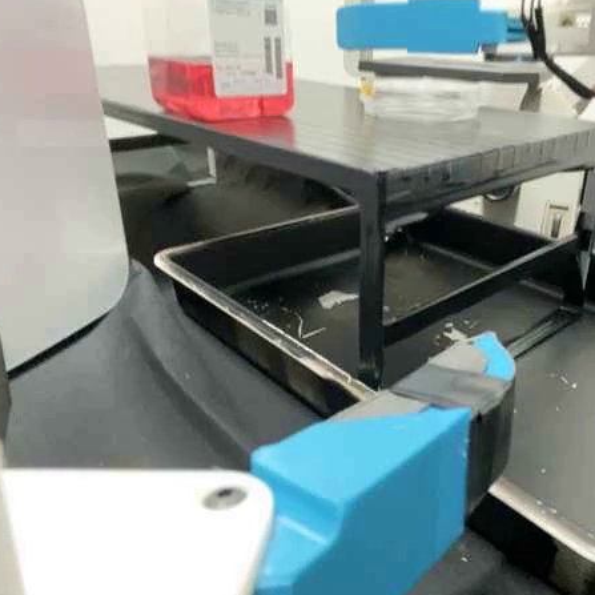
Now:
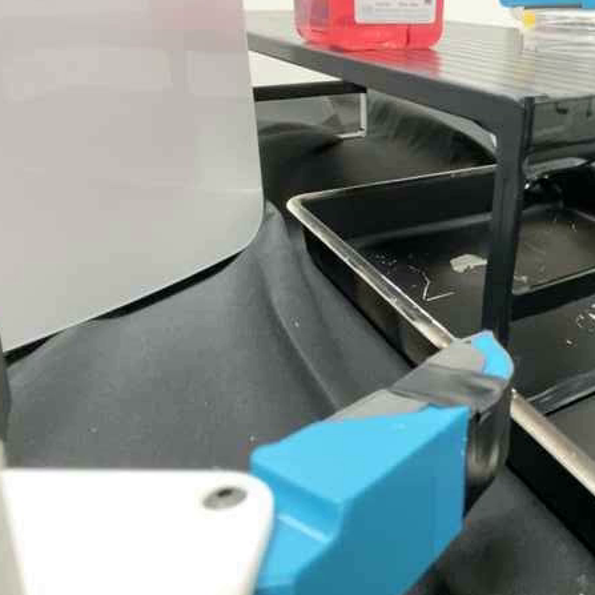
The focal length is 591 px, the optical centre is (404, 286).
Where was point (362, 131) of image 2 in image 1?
[212, 177]
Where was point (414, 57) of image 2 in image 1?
[270, 126]
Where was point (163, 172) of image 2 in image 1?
[25, 242]
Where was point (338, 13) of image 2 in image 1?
[198, 89]
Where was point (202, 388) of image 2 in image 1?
[96, 449]
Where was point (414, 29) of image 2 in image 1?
[269, 100]
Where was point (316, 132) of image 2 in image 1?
[165, 182]
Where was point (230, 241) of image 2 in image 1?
[98, 302]
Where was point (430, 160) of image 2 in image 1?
[285, 203]
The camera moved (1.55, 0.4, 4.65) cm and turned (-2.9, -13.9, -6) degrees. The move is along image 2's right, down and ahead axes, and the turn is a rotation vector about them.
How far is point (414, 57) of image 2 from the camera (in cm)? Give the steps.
Same point in image 1: (270, 126)
Lens distortion: small
Without the rotation = (270, 126) rotated by (2.9, 13.9, 6) degrees = (433, 92)
Shift in y = 92 − 57 = 35 px
Pixels from centre = 92 − 286 = -194 px
Depth = (focal length × move down − pixels from centre × move ahead) / shift = (591 × 0.4 − (-194) × 4.65) / 35 = (236.4 − (-902.1)) / 35 = 1138.5 / 35 = 32.5 cm
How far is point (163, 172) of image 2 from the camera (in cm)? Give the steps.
Same point in image 1: (25, 242)
Lens distortion: too large to triangulate
Estimated depth ≈ 37.1 cm
